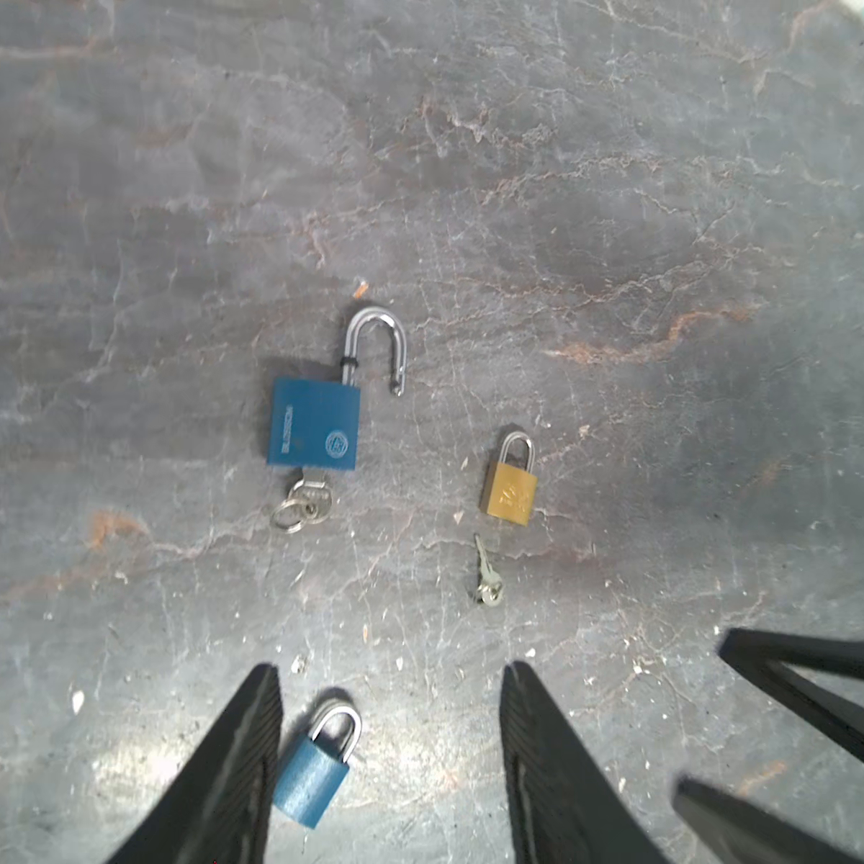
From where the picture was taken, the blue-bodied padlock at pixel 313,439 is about 20.0 cm away.
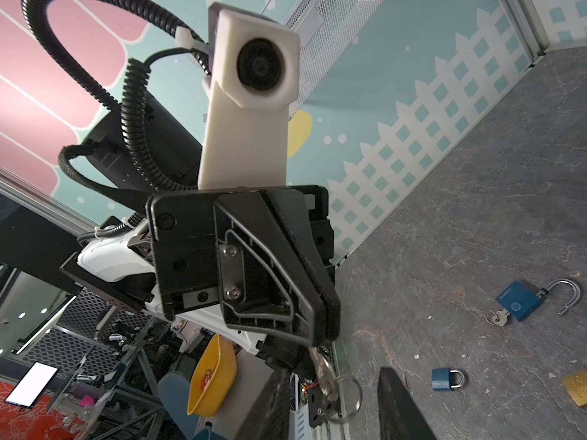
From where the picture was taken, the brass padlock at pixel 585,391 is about 25.1 cm away.
